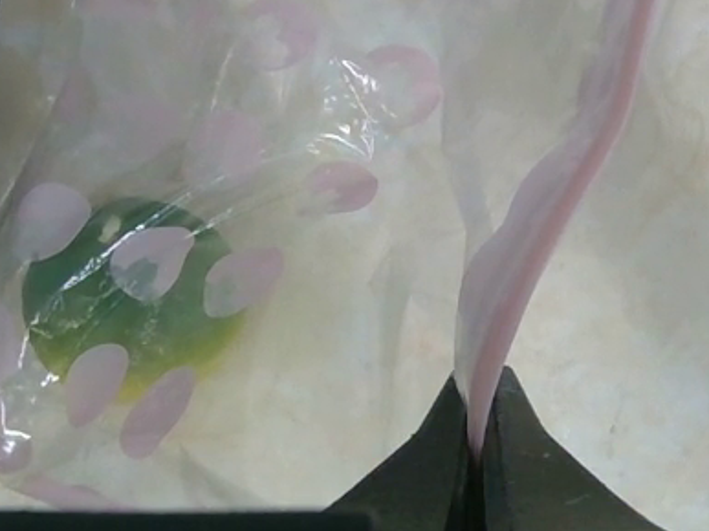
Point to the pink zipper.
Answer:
(556, 191)

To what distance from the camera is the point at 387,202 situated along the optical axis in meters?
0.37

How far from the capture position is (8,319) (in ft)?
1.13

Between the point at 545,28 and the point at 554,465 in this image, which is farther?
the point at 545,28

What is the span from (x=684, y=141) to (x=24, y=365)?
12.85 inches

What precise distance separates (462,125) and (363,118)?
4.6cm

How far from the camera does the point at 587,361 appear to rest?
384mm

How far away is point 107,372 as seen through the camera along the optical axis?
34.8 centimetres

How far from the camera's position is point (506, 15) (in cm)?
37.7

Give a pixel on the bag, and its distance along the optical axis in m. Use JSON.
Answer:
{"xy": [246, 81], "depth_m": 0.363}

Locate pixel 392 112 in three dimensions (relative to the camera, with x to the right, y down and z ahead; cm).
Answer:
(1.9, -7.1, 37.1)

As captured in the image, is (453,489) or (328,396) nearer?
(453,489)

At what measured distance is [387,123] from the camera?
0.37 meters

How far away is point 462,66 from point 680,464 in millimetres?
231

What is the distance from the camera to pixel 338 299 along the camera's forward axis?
36.6 cm

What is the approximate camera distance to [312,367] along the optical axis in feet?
1.19

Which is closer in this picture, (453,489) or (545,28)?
(453,489)

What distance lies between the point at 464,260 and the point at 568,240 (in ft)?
0.21

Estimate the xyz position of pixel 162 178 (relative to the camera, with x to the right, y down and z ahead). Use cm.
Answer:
(-8.0, -3.7, 35.6)
